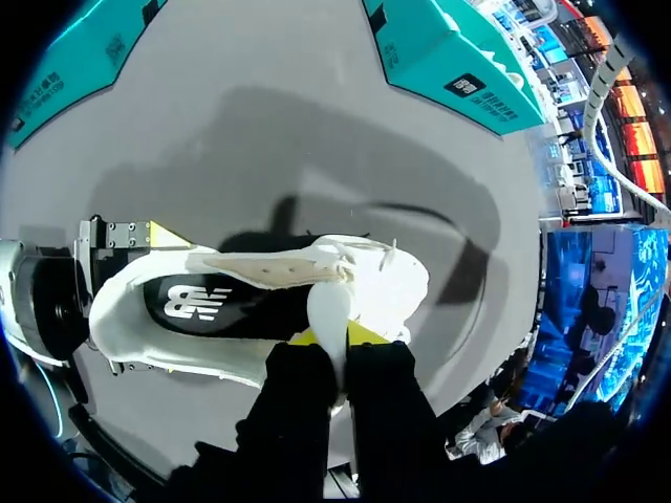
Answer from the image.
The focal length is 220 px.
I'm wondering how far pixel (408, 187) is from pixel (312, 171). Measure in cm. 12.6
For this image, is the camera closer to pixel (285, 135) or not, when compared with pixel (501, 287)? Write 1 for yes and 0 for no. 1
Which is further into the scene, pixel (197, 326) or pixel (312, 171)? pixel (312, 171)
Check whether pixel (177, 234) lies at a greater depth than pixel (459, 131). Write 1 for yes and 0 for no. 0
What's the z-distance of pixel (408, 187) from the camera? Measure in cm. 27.2
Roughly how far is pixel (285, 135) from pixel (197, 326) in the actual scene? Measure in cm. 20.1
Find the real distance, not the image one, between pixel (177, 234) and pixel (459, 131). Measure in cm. 44.5
